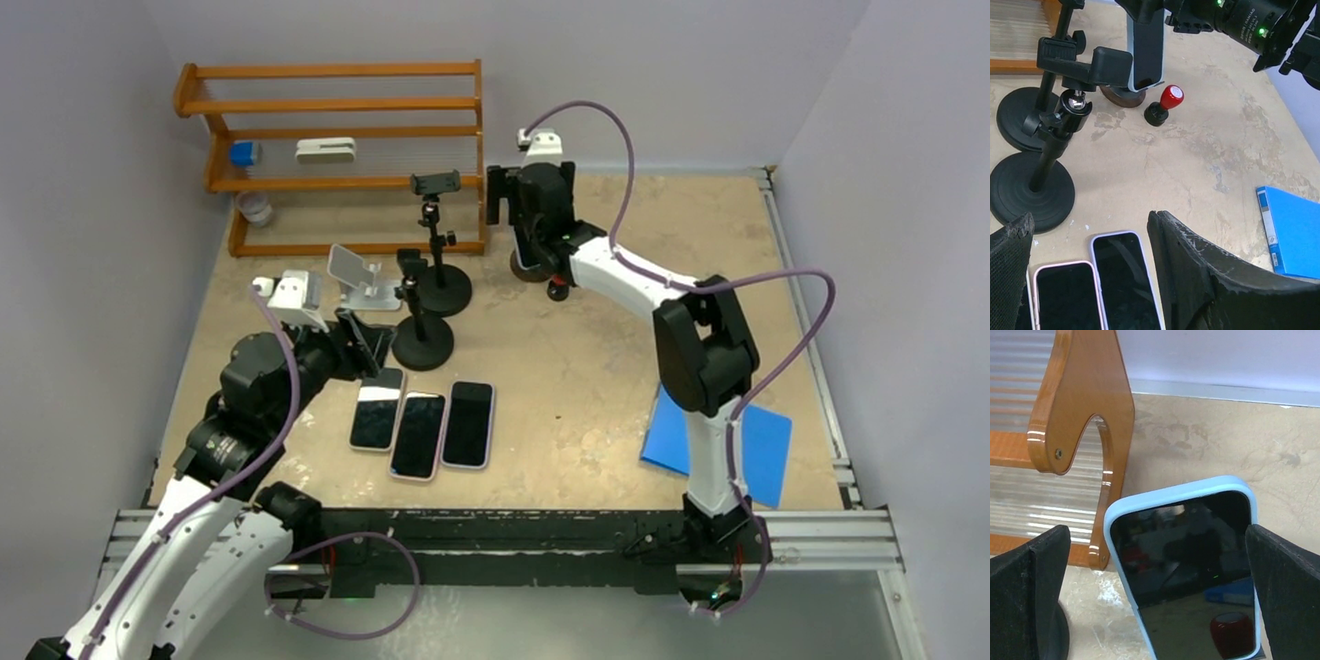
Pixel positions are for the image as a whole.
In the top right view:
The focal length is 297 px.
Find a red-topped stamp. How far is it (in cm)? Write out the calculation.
Pixel: (1166, 103)
Opposite edges: (1149, 122), (1179, 88)
Span in the image = sqrt((1179 - 1149)^2 + (122 - 88)^2) = 45 px
Real span ≈ 8.0 cm
Depth = focal length * real span / span in the image = 297 * 8.0 / 45 = 52.8 cm
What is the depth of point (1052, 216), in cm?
37.0
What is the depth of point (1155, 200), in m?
0.464
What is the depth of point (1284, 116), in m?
0.734
